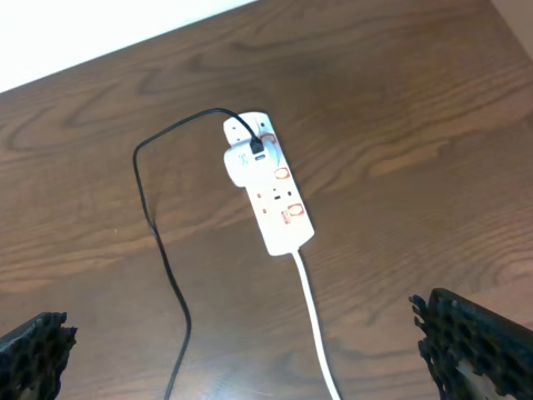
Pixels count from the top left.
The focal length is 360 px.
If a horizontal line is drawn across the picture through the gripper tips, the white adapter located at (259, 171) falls above it.
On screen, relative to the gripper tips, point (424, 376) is lower.
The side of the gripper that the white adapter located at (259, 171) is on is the right.
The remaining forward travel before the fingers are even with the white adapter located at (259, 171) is 36.6 centimetres.
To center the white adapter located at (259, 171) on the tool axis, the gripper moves 3.5 centimetres right and 9.1 centimetres down.
